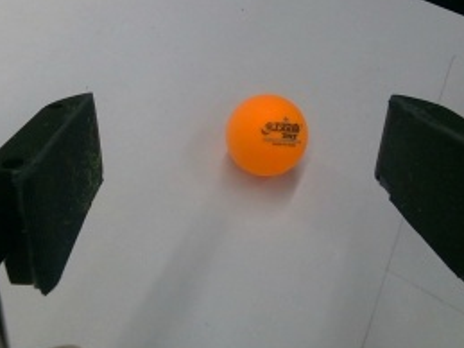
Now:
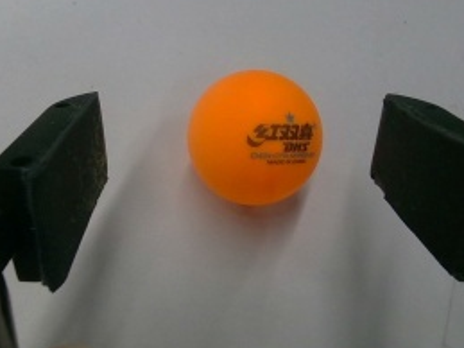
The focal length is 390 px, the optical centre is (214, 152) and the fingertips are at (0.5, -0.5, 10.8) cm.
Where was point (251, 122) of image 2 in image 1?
[263, 121]
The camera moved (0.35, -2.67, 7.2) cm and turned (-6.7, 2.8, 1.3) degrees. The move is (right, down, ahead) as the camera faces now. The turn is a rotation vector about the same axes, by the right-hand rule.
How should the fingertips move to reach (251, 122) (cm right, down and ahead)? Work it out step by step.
Same point in image 1: (263, 121)
Lens distortion: small
With the camera's turn undone = (263, 121) rotated by (6.7, -2.8, -1.3) degrees = (243, 74)
Disparity in y = 74 - 122 = -48 px
Pixels from centre = 74 - 152 = -78 px
Depth = (focal length * move down - pixels from centre * move ahead) / disparity = (390 * (-2.67) - (-78) * 7.2) / (-48) = (-1041.3 - (-561.6)) / (-48) = -479.7 / (-48) = 10.0 cm
Right of the camera = (x - centre x) * depth / focal length = (251 - 214) * 10.0 / 390 = 0.9 cm
Down from the camera = (y - centre y) * depth / focal length = (122 - 152) * 10.0 / 390 = -0.8 cm
Offset = (right, down, depth) - fingertips = (0.9, -0.8, 10.0) - (0.5, -0.5, 10.8) = (0.4, -0.3, -0.8) cm
If I closed now, would that point be between the fingertips? yes
